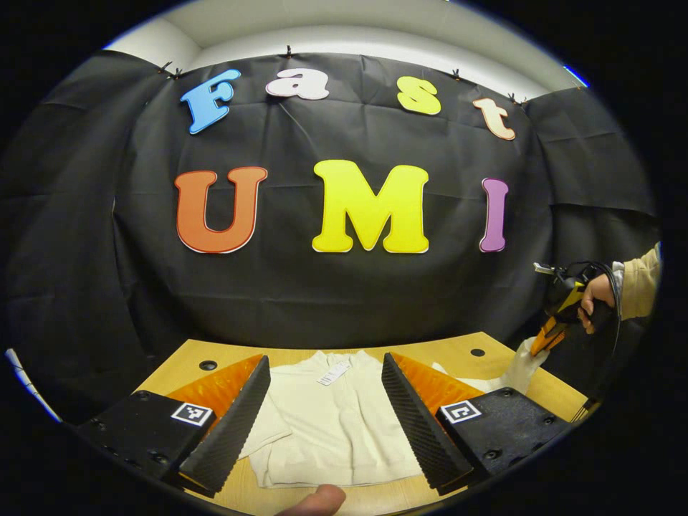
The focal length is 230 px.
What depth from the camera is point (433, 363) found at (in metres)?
0.570

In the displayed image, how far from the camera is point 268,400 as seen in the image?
0.379m

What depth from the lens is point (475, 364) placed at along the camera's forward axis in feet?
1.765

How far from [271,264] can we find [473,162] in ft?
2.631

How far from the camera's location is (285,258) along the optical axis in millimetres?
629

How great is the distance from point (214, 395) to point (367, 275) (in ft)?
1.942

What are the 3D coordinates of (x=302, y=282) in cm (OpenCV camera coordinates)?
(-11.7, 7.8, 64.3)

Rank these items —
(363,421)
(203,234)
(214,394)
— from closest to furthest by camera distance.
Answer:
(214,394)
(363,421)
(203,234)

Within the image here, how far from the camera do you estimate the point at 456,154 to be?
666mm

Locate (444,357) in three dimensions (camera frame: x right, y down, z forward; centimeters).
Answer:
(31.9, 34.5, 60.3)

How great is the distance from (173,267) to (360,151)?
71.1 centimetres

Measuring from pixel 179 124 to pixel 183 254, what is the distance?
56.6 centimetres

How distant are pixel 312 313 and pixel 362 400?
0.326m

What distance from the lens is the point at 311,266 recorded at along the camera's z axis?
2.094 ft

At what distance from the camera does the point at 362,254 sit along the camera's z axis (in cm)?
64.6

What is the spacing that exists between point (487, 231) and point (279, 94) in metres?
0.899

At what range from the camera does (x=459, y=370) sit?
1.694ft

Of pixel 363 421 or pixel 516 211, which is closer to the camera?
pixel 363 421

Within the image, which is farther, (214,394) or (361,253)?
(361,253)

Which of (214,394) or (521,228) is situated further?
(521,228)

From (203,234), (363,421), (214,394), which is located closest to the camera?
(214,394)

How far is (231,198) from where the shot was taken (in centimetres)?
59.9

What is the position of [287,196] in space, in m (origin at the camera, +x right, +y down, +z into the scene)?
(-0.159, -0.201, 0.614)
